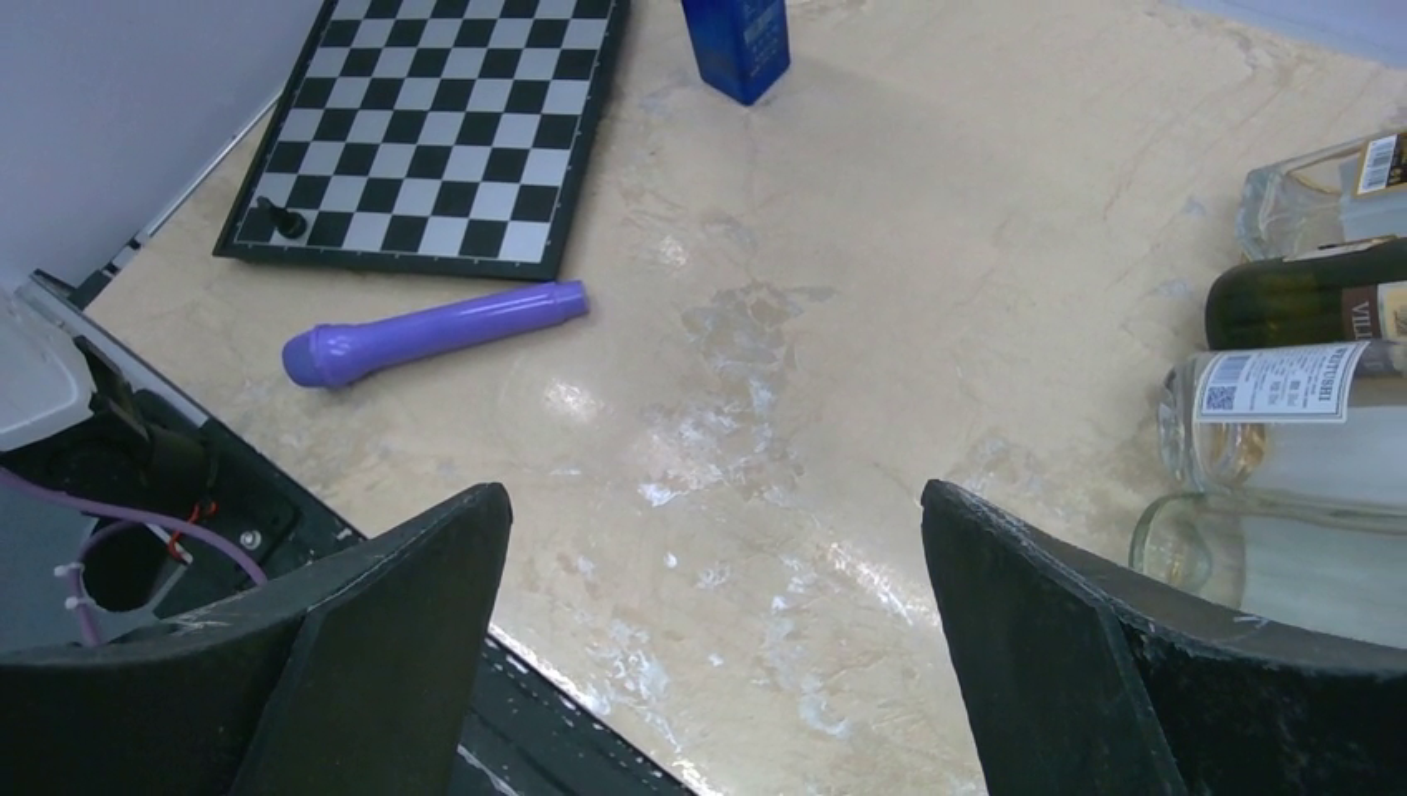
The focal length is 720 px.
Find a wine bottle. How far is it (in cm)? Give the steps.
Location: (1281, 418)
Opposite edges: (1282, 349), (1282, 499)
Size in the image = 499 - 349 = 150 px
True size ≈ 7.9 cm
Distance from the camera = focal length · true size / size in the image = 720 · 7.9 / 150 = 37.9 cm
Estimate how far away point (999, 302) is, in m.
0.513
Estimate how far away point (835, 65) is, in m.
0.608
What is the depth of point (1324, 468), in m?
0.354
